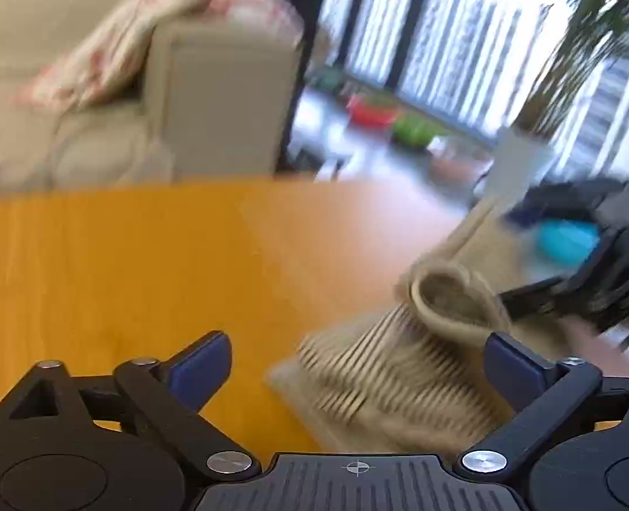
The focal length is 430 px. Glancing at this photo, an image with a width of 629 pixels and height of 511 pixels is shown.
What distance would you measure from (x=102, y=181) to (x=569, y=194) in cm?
62.2

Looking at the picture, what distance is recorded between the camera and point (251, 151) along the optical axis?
0.765 m

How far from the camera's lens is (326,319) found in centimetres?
32.0

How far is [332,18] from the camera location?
336.3 cm

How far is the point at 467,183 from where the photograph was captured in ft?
6.954

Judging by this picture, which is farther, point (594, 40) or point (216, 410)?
point (594, 40)

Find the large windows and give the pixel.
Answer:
(470, 24)

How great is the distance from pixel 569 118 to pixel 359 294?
210.7 cm

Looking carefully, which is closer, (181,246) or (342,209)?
(181,246)

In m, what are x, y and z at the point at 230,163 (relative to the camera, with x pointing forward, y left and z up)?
(0.752, 0.152, 0.162)

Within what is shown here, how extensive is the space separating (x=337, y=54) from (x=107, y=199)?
344.7 centimetres

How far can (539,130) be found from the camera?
1.686m

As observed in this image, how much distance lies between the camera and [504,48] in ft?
7.090

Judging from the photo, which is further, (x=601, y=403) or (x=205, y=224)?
(x=205, y=224)

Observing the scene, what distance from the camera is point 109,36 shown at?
2.282 feet

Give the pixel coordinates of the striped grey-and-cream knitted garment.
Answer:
(401, 371)

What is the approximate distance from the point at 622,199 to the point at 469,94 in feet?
8.355

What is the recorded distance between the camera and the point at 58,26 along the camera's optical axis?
87.8 cm

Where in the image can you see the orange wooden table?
(135,267)

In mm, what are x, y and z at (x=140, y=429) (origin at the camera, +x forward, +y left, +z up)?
(78, 36, -35)
